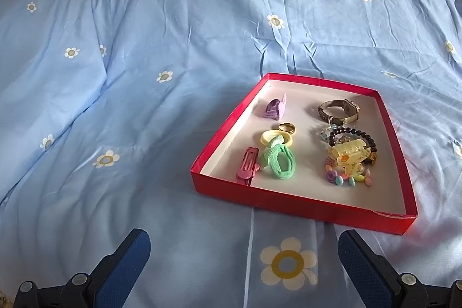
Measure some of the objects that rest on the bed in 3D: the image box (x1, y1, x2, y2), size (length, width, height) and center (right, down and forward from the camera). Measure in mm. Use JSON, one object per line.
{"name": "red box lid", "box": [191, 73, 418, 234], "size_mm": [210, 103, 32], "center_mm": [80, 16, 205]}

